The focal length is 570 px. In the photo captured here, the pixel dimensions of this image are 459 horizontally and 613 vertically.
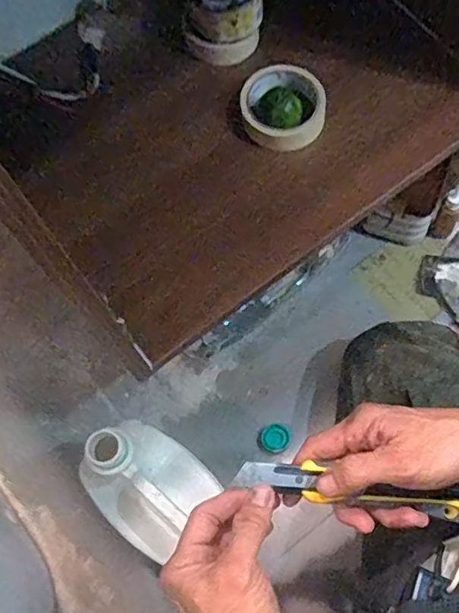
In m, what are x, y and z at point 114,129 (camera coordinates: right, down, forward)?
(-0.143, -0.216, 0.797)

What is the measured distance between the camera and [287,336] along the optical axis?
0.860 meters

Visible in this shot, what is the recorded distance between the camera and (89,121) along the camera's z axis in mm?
792

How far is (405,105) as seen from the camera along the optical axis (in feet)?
2.538

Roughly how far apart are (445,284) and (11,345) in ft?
2.194

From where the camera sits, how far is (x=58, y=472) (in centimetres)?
81.8

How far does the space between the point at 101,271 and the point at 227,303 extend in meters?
0.182

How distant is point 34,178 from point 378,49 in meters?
0.462

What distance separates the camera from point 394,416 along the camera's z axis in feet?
1.188

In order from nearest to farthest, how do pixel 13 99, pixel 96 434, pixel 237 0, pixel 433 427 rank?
1. pixel 433 427
2. pixel 96 434
3. pixel 237 0
4. pixel 13 99

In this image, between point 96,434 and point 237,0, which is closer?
point 96,434

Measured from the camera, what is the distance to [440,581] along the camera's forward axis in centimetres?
40.6

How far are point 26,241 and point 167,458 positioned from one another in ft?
1.350

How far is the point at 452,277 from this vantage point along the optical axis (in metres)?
0.883

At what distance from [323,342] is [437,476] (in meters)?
0.522

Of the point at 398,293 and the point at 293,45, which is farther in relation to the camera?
the point at 398,293

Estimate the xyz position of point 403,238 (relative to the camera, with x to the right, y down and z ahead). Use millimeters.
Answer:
(277, -105, 916)

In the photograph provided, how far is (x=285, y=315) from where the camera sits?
87.1 cm

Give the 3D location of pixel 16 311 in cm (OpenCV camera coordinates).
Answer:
(-31.7, 1.4, 90.6)

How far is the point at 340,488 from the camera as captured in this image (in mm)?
357

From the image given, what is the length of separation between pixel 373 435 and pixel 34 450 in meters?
0.617

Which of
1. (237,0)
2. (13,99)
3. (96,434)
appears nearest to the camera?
(96,434)

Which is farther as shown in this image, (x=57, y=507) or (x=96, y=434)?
(x=57, y=507)
